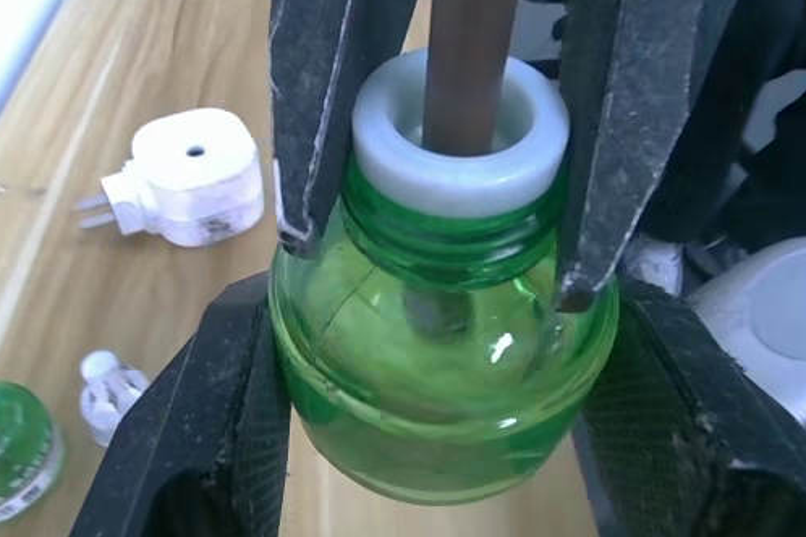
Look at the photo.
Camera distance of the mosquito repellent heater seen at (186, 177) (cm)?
28.3 centimeters.
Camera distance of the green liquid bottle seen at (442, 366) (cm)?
6.6 centimeters.
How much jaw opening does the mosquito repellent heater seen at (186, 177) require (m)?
0.072 meters.
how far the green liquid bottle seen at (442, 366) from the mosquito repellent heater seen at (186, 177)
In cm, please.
23.9 centimeters.
